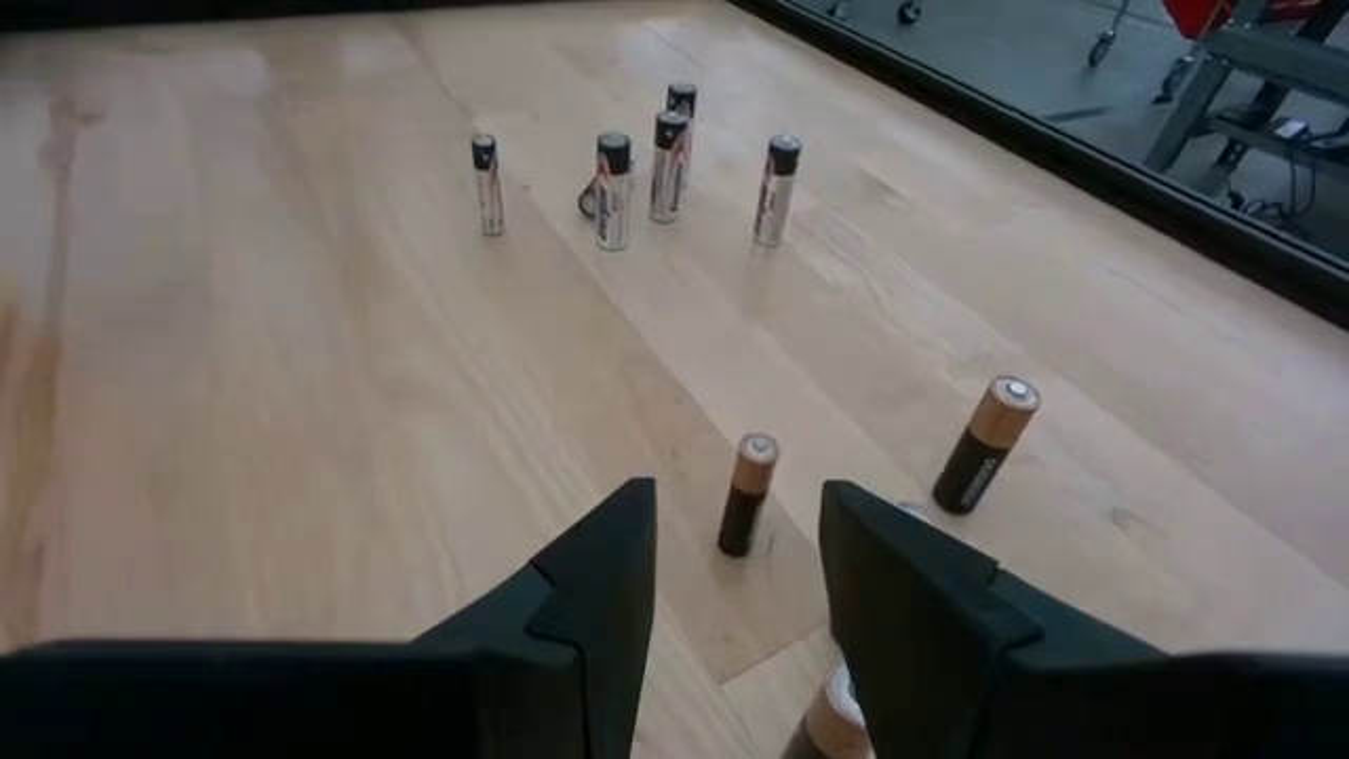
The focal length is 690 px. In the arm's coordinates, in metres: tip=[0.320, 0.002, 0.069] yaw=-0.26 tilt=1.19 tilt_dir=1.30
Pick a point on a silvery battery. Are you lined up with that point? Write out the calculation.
Silvery battery: at (785, 146)
Spot straight below the gripper: (717, 707)
Gap right in the image ≈ 0.033 m
Gap up in the image ≈ 0.210 m
Image right, in the arm's axes = (cos(yaw), sin(yaw)) = (cos(-0.26), sin(-0.26)) = (0.966, -0.257)
Image up, in the arm's axes = (-sin(yaw), cos(yaw)) = (0.257, 0.966)
Move = gap right × image right + gap up × image up = 0.033 × (0.966, -0.257) + 0.210 × (0.257, 0.966) = (0.086, 0.194) m
Target = tip + move = (0.320, 0.002) + (0.086, 0.194) = (0.406, 0.196) m
Length of the move = √(0.086² + 0.194²) = 0.212 m
Lined up (within 0.02 m)? 0.212 ≥ 0.02, so no
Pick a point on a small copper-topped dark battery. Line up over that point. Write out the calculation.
Small copper-topped dark battery: at (1008, 403)
Spot straight below the gripper: (717, 707)
Gap right in the image ≈ 0.077 m
Gap up in the image ≈ 0.062 m
Image right, in the arm's axes = (cos(yaw), sin(yaw)) = (cos(-0.26), sin(-0.26)) = (0.966, -0.257)
Image up, in the arm's axes = (-sin(yaw), cos(yaw)) = (0.257, 0.966)
Move = gap right × image right + gap up × image up = 0.077 × (0.966, -0.257) + 0.062 × (0.257, 0.966) = (0.090, 0.040) m
Target = tip + move = (0.320, 0.002) + (0.090, 0.040) = (0.410, 0.042) m
Length of the move = √(0.090² + 0.040²) = 0.098 m
Already lined up (within 0.02 m)? 0.098 ≥ 0.02, so no
